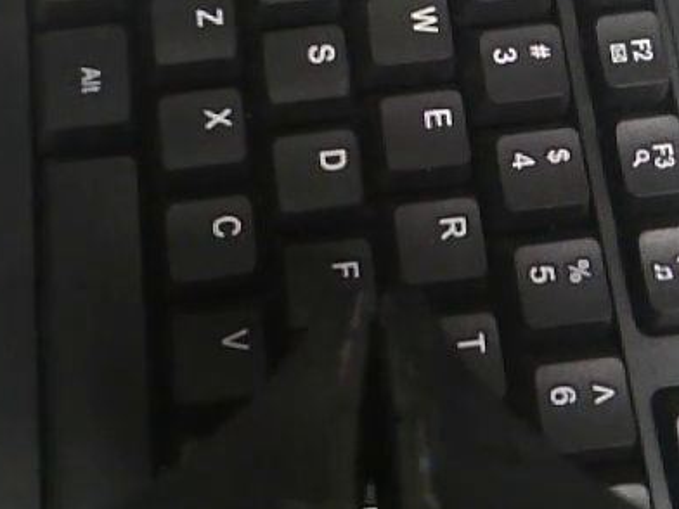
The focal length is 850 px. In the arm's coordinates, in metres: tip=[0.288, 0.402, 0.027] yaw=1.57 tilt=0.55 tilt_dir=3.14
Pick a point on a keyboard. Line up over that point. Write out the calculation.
Keyboard: pixel (297, 37)
Spot straight below the gripper: (369, 390)
Offset right in the image ≈ -0.013 m
Offset up in the image ≈ 0.060 m
Image right, in the arm's axes = (cos(yaw), sin(yaw)) = (cos(1.57), sin(1.57)) = (0.001, 1.000)
Image up, in the arm's axes = (-sin(yaw), cos(yaw)) = (-1.000, 0.001)
Move = offset right × image right + offset up × image up = -0.013 × (0.001, 1.000) + 0.060 × (-1.000, 0.001) = (-0.060, -0.013) m
New position = tip + move = (0.288, 0.402) + (-0.060, -0.013) = (0.228, 0.389) m
Distance to move = √((-0.060)² + (-0.013)²) = 0.061 m
Already lined up (within 0.02 m)? 0.061 ≥ 0.02, so no
